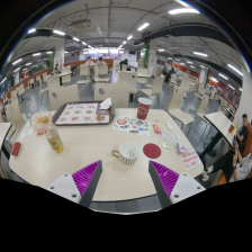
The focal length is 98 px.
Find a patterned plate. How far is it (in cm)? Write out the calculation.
Location: (130, 126)
Endpoints: (114, 121), (148, 129)
Apparent size = sqrt((148 - 114)^2 + (129 - 121)^2) = 35 px
Actual size ≈ 20.7 cm
Depth = focal length * actual size / apparent size = 98 * 20.7 / 35 = 58.0 cm
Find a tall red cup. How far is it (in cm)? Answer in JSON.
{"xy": [143, 108], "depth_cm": 57.9}
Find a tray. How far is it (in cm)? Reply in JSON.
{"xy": [82, 112], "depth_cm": 61.5}
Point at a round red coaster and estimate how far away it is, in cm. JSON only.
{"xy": [152, 150], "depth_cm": 44.5}
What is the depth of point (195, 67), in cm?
558.5
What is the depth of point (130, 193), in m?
0.277
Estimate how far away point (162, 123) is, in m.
0.633
